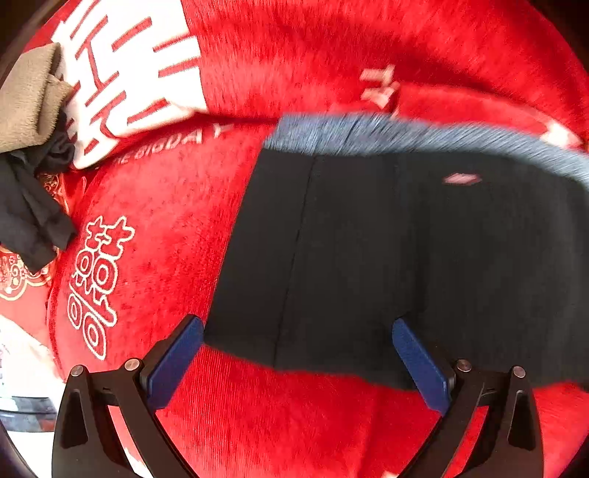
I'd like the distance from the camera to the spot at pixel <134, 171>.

0.239 m.

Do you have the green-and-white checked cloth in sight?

No.

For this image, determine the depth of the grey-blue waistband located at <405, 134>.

0.150 m.

